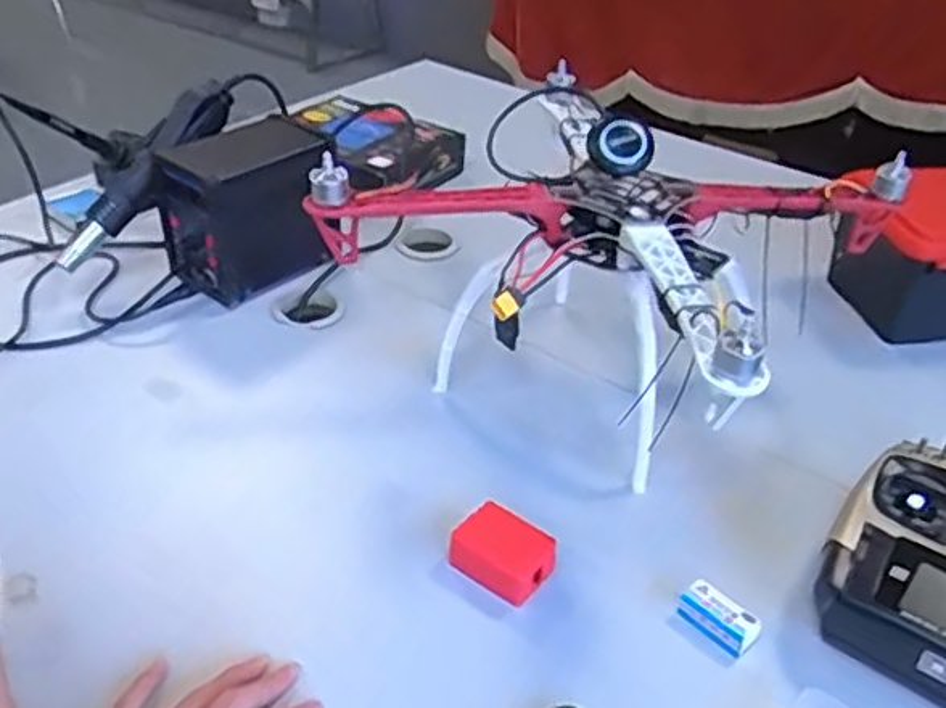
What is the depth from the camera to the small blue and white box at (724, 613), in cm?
60.6
